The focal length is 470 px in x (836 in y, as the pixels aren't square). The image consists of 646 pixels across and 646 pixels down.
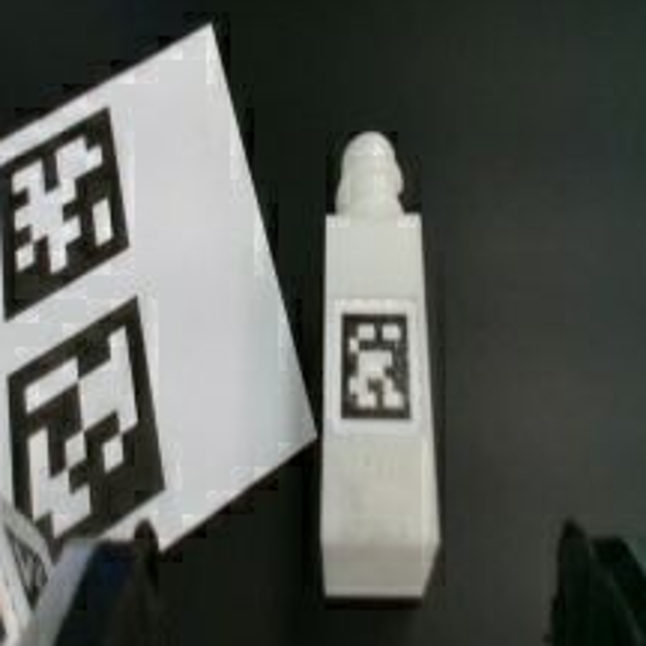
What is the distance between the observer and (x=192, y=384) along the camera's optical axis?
17.1 centimetres

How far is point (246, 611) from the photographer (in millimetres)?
146

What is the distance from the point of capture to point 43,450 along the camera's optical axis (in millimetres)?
166

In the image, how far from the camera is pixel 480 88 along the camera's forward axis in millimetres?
209

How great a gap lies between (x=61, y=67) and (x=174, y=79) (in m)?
0.055

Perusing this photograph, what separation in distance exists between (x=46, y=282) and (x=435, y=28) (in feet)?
0.586

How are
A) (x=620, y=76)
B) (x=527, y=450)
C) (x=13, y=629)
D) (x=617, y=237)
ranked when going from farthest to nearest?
(x=620, y=76)
(x=617, y=237)
(x=527, y=450)
(x=13, y=629)

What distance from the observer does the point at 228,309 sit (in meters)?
0.180

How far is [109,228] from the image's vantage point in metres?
0.194

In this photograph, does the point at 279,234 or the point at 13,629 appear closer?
the point at 13,629

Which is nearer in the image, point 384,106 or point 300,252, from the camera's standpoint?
point 300,252

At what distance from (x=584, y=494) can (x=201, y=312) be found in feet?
0.452

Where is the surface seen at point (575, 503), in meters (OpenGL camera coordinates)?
(0.082, -0.033, -0.152)

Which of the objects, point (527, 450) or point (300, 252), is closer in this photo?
point (527, 450)

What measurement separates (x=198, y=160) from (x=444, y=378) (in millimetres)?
114

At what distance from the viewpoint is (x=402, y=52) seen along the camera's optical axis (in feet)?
0.716

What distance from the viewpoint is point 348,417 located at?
13.3 centimetres

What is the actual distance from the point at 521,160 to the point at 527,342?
0.165 feet

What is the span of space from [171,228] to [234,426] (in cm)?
5.8

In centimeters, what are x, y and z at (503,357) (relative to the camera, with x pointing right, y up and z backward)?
(6.5, -0.7, -16.9)

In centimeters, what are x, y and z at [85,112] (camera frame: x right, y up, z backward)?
(-10.7, 5.3, -21.4)

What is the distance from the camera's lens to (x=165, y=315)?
18.0 cm

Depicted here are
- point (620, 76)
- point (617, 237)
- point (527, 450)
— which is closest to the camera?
point (527, 450)
